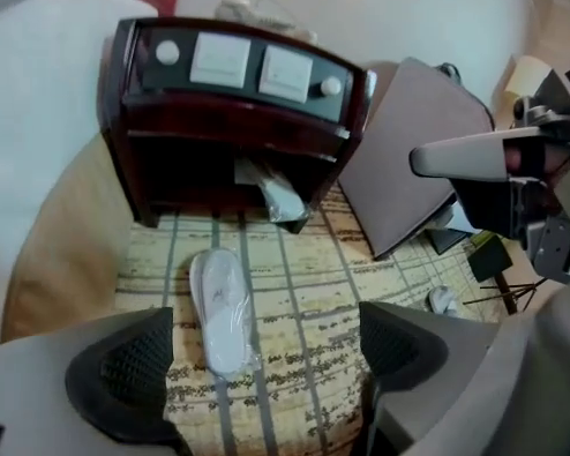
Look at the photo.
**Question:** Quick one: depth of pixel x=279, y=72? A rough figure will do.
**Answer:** 24 cm

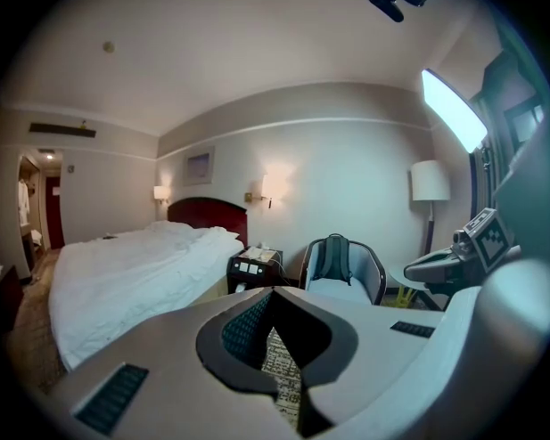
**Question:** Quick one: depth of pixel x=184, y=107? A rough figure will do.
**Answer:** 174 cm

